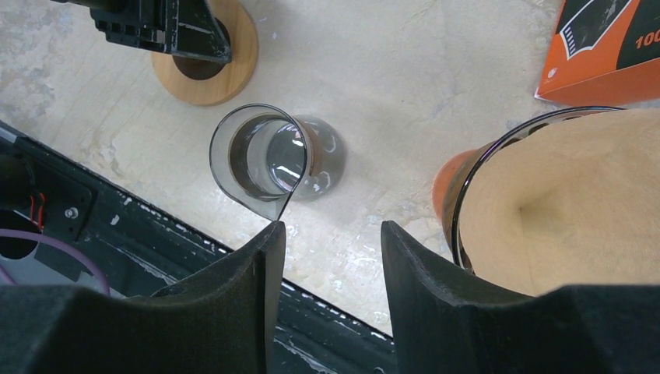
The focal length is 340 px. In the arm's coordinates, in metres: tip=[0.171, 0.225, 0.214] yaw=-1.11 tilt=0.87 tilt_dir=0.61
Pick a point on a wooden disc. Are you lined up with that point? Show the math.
Wooden disc: at (212, 91)
Where the gripper would land if it went straight down: (370, 200)
Gap right in the image ≈ -0.167 m
Gap up in the image ≈ 0.116 m
Image right, in the arm's axes = (cos(yaw), sin(yaw)) = (cos(-1.11), sin(-1.11)) = (0.445, -0.896)
Image up, in the arm's axes = (-sin(yaw), cos(yaw)) = (0.896, 0.445)
Move = gap right × image right + gap up × image up = -0.167 × (0.445, -0.896) + 0.116 × (0.896, 0.445) = (0.030, 0.201) m
Goal = tip + move = (0.171, 0.225) + (0.030, 0.201) = (0.201, 0.426) m
Length of the move = √(0.030² + 0.201²) = 0.203 m
Lined up (within 0.02 m)? 0.203 ≥ 0.02, so no
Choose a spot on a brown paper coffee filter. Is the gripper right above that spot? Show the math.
Brown paper coffee filter: at (559, 209)
Where the gripper would land if it went straight down: (370, 200)
Gap right in the image ≈ 0.120 m
Gap up in the image ≈ 0.003 m
Image right, in the arm's axes = (cos(yaw), sin(yaw)) = (cos(-1.11), sin(-1.11)) = (0.445, -0.896)
Image up, in the arm's axes = (-sin(yaw), cos(yaw)) = (0.896, 0.445)
Move = gap right × image right + gap up × image up = 0.120 × (0.445, -0.896) + 0.003 × (0.896, 0.445) = (0.056, -0.106) m
Goal = tip + move = (0.171, 0.225) + (0.056, -0.106) = (0.227, 0.119) m
Length of the move = √(0.056² + (-0.106)²) = 0.120 m
Lined up (within 0.02 m)? 0.120 ≥ 0.02, so no
